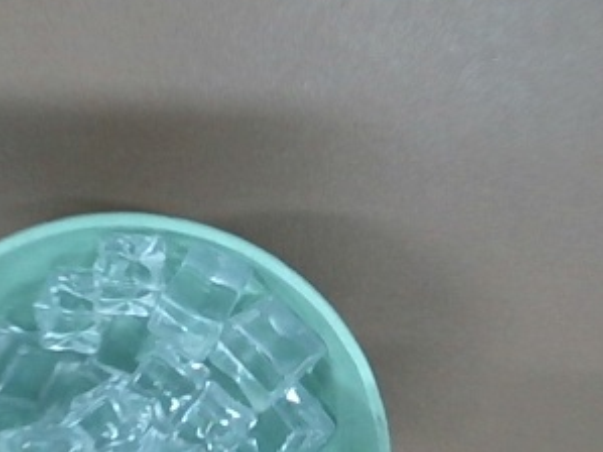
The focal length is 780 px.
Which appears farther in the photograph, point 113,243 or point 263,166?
point 263,166

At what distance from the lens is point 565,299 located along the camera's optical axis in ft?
0.82

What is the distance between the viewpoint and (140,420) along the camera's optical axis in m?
0.22

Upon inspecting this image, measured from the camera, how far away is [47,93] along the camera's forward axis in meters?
0.23

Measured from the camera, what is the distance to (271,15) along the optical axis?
0.23 m

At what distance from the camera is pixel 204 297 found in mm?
214

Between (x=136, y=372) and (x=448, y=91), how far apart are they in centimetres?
12.4

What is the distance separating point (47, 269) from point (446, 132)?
0.405 feet

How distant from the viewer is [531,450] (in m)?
0.26

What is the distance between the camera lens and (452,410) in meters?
0.25

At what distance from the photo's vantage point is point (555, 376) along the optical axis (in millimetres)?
253

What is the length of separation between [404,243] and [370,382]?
0.06 meters

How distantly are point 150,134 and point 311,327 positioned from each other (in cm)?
7.9

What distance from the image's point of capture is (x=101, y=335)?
0.714 ft

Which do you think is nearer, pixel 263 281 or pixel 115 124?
pixel 263 281

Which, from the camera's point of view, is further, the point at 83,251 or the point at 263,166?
the point at 263,166

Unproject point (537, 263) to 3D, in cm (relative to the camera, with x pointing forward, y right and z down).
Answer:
(24.7, 7.4, 1.2)

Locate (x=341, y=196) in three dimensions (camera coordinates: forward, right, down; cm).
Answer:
(24.1, 1.2, -0.9)

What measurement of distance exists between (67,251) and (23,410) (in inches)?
2.08

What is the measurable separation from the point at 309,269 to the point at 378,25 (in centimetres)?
7.8

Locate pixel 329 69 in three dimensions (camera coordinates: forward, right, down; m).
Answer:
(0.235, 0.008, -0.047)
